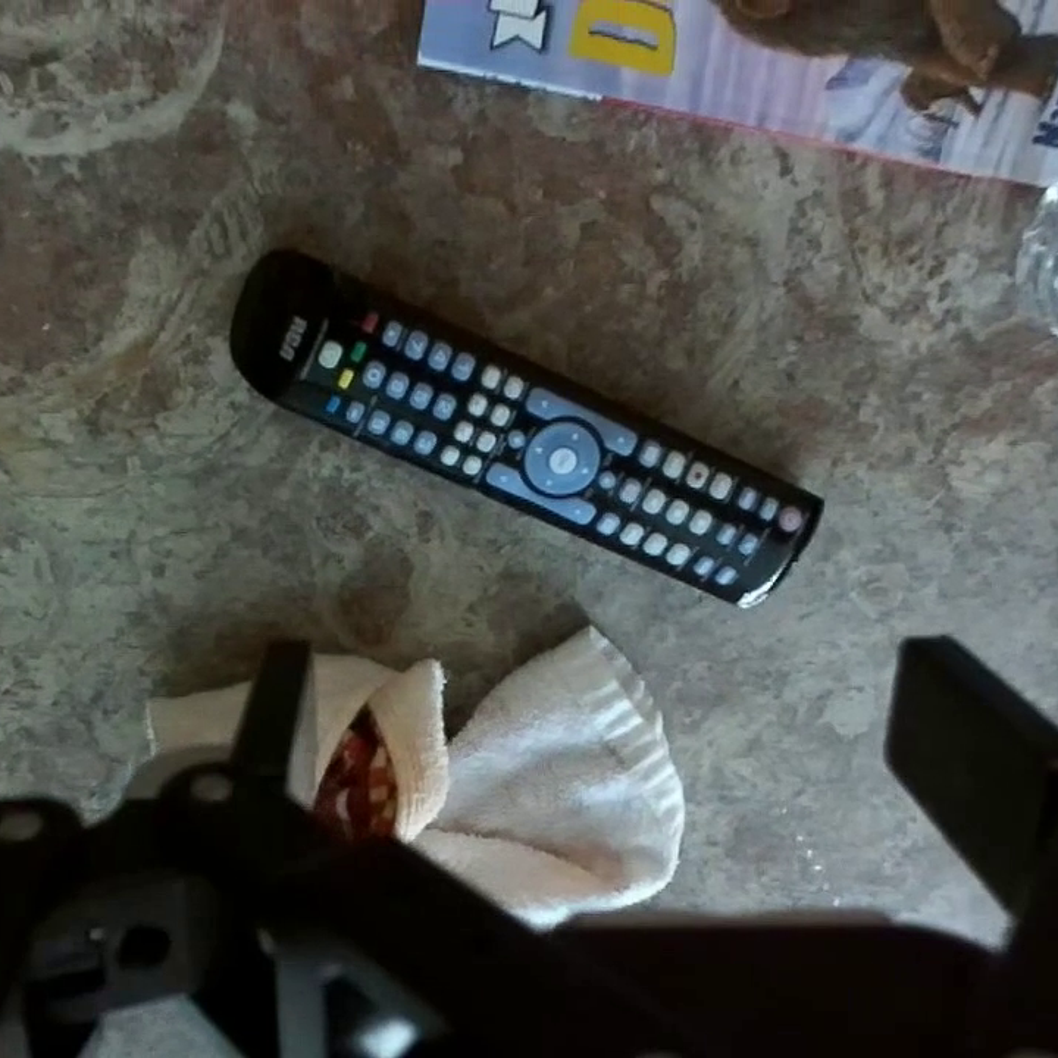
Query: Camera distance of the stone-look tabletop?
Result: 39.7 cm
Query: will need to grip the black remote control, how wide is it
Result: 4.6 cm
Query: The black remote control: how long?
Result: 21.4 cm
